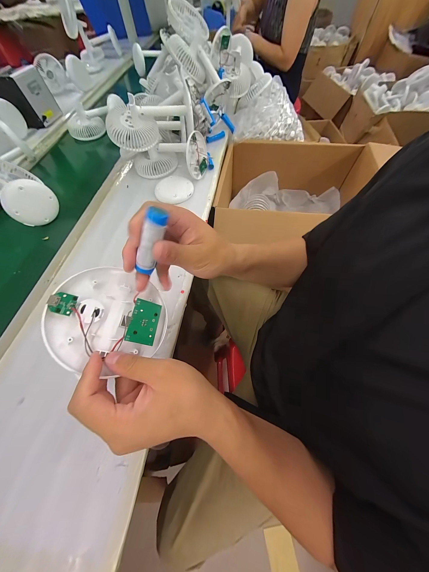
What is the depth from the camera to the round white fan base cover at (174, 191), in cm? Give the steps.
Edges: (154, 190), (193, 190)
Physical size across the line of sight ≈ 11.1 cm
Size in the image = 193 − 154 = 39 px
Focal length ≈ 200 px
Distance from the camera = focal length × physical size / size in the image = 200 × 11.1 / 39 = 56.9 cm
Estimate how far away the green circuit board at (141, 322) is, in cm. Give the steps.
Edges: (149, 301), (138, 343)
Physical size across the line of sight ≈ 4.7 cm
Size in the image = √((149 − 138)² + (343 − 301)²) = 43 px
Distance from the camera = focal length × physical size / size in the image = 200 × 4.7 / 43 = 21.9 cm
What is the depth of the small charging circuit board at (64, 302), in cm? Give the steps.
Edges: (47, 300), (75, 307)
Physical size across the line of sight ≈ 2.6 cm
Size in the image = √((75 − 47)² + (307 − 300)²) = 29 px
Distance from the camera = focal length × physical size / size in the image = 200 × 2.6 / 29 = 17.9 cm
